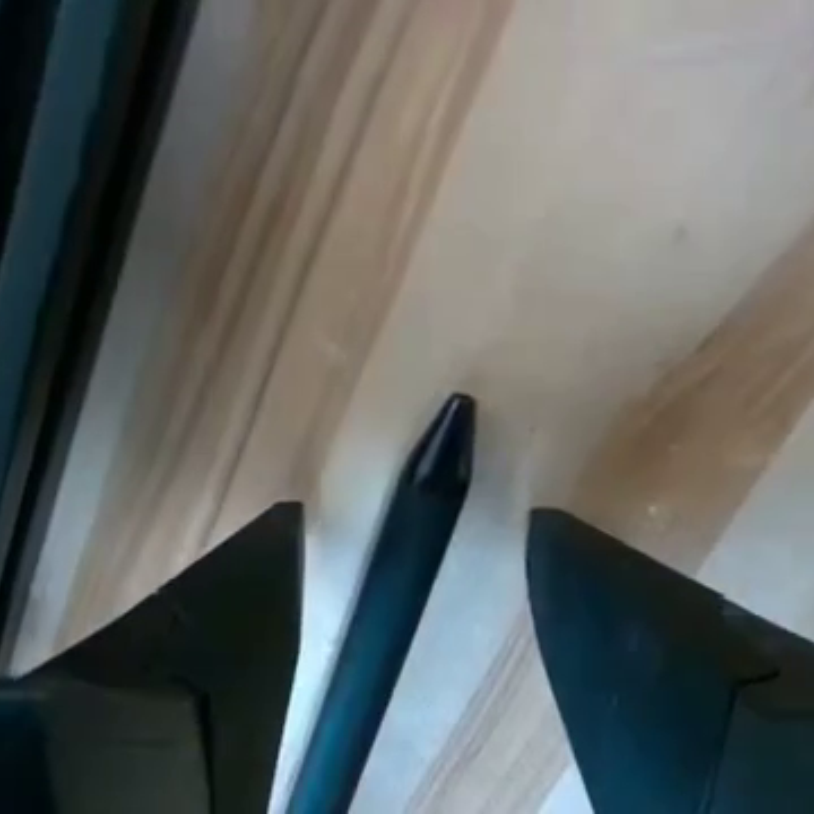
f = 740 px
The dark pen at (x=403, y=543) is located 0.4 centimetres from the end effector's fingertips.
